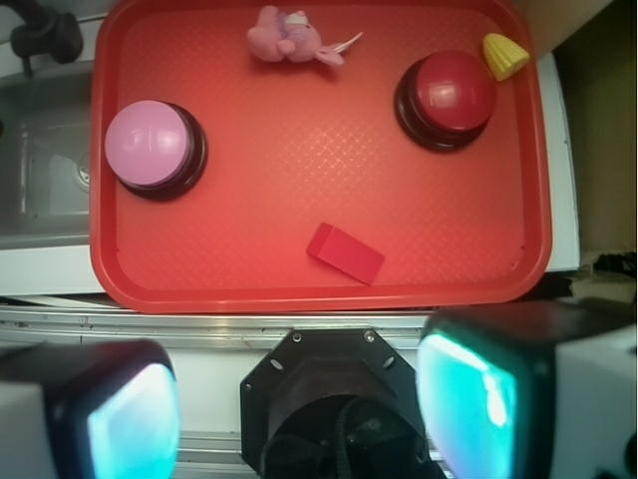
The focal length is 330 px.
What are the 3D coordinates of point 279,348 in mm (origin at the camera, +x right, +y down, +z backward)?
(-19, 84, -264)

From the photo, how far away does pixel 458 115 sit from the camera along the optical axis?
0.261 m

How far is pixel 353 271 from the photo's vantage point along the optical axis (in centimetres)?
27.5

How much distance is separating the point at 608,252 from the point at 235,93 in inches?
14.48

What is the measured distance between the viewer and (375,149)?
0.948 feet

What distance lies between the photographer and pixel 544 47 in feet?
0.872

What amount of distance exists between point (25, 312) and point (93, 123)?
7.34 inches

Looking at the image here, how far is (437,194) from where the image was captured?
287 mm

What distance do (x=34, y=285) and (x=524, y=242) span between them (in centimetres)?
45.0

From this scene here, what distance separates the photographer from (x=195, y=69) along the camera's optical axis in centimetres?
29.3

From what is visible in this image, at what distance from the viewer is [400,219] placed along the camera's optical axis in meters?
0.286

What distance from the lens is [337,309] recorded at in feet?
0.918

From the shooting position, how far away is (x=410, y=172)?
0.945ft

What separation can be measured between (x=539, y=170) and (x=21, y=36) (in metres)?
0.482

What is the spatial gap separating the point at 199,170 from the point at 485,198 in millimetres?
253

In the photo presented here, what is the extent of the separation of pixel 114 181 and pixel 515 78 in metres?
0.378

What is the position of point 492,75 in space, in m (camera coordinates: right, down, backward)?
(0.174, -0.155, -0.287)

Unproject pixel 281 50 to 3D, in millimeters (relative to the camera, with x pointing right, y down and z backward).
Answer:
(-17, -158, -262)
